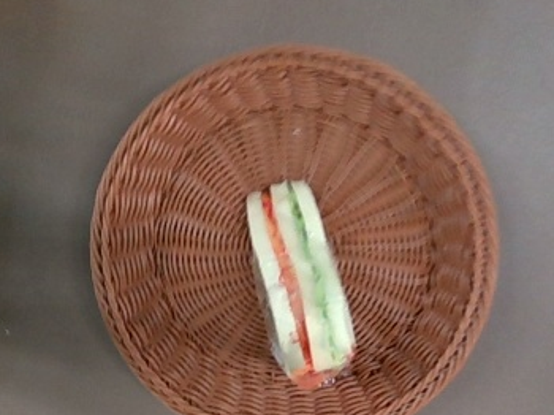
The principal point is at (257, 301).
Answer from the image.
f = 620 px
Where in 3D space is the plastic-wrapped sandwich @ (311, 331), relative to the camera? Use the camera axes x right, y up, z backward and give the answer in centimetres.
(3.4, -1.9, -39.1)
